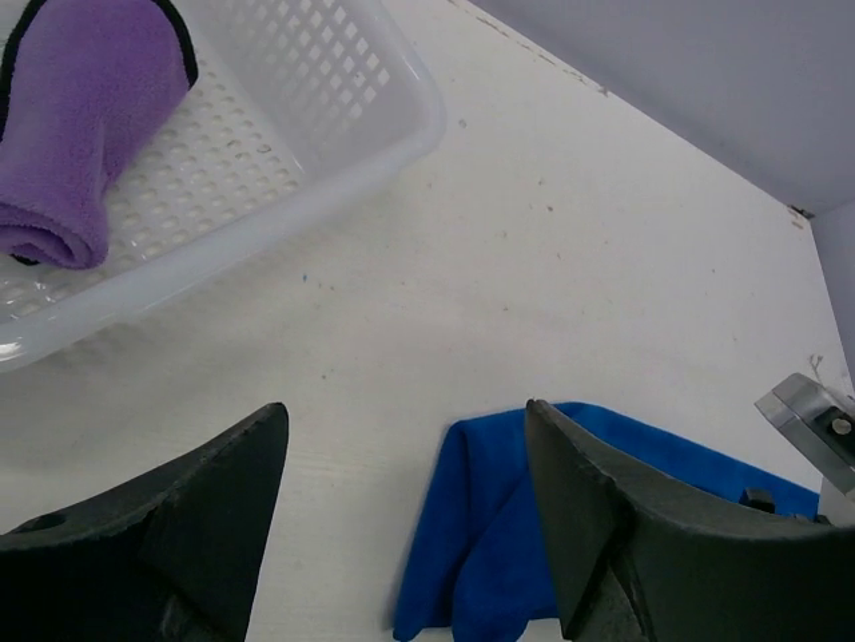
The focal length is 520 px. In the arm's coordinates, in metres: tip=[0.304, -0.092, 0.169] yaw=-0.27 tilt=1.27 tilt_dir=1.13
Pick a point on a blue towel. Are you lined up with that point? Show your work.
Blue towel: at (476, 575)
Spot straight below the gripper: (269, 468)
Offset right in the picture: about 0.127 m
Offset up in the picture: about -0.055 m
Picture right, in the arm's axes = (cos(yaw), sin(yaw)) = (cos(-0.27), sin(-0.27)) = (0.964, -0.267)
Picture up, in the arm's axes = (-sin(yaw), cos(yaw)) = (0.267, 0.964)
Move = offset right * picture right + offset up * picture up = 0.127 * (0.964, -0.267) + (-0.055) * (0.267, 0.964) = (0.108, -0.087) m
Target = tip + move = (0.304, -0.092) + (0.108, -0.087) = (0.412, -0.179) m
Distance to move = sqrt(0.108^2 + (-0.087)^2) = 0.139 m
Lined up (within 0.02 m)? 0.139 >= 0.02, so no
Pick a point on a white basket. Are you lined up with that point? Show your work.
White basket: at (313, 103)
Spot straight below the gripper: (269, 468)
Offset right in the picture: about -0.009 m (measured in the arm's xy plane; from this camera angle, the point appears right of the landing spot)
Offset up in the picture: about 0.214 m
Picture right, in the arm's axes = (cos(yaw), sin(yaw)) = (cos(-0.27), sin(-0.27)) = (0.964, -0.267)
Picture up, in the arm's axes = (-sin(yaw), cos(yaw)) = (0.267, 0.964)
Move = offset right * picture right + offset up * picture up = -0.009 * (0.964, -0.267) + 0.214 * (0.267, 0.964) = (0.048, 0.209) m
Target = tip + move = (0.304, -0.092) + (0.048, 0.209) = (0.352, 0.117) m
Distance to move = sqrt(0.048^2 + 0.209^2) = 0.214 m
Lined up (within 0.02 m)? 0.214 >= 0.02, so no
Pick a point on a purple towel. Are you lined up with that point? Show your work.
Purple towel: at (96, 74)
Spot straight below the gripper: (269, 468)
Offset right in the picture: about -0.113 m
Offset up in the picture: about 0.158 m
Picture right, in the arm's axes = (cos(yaw), sin(yaw)) = (cos(-0.27), sin(-0.27)) = (0.964, -0.267)
Picture up, in the arm's axes = (-sin(yaw), cos(yaw)) = (0.267, 0.964)
Move = offset right * picture right + offset up * picture up = -0.113 * (0.964, -0.267) + 0.158 * (0.267, 0.964) = (-0.067, 0.182) m
Target = tip + move = (0.304, -0.092) + (-0.067, 0.182) = (0.237, 0.090) m
Distance to move = sqrt((-0.067)^2 + 0.182^2) = 0.194 m
Lined up (within 0.02 m)? 0.194 >= 0.02, so no
